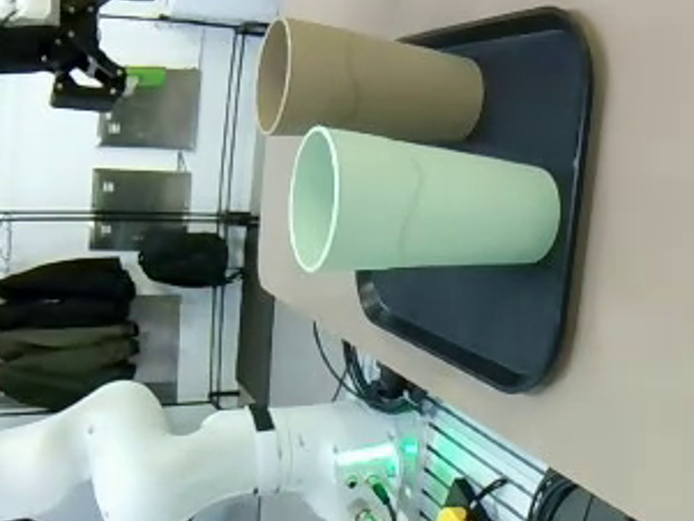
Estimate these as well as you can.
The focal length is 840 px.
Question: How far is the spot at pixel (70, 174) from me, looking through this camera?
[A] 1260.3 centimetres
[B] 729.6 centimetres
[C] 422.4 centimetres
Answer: C

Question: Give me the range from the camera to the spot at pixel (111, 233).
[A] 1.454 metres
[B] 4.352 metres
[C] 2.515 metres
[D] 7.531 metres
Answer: B

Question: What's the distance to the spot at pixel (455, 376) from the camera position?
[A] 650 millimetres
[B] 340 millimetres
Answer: A

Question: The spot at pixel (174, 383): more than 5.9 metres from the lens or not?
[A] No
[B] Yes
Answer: A

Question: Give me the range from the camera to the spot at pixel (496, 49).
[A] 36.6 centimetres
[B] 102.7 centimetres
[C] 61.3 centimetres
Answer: C

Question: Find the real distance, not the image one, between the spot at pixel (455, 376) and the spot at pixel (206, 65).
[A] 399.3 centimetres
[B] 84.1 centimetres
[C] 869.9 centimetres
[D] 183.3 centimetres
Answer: A

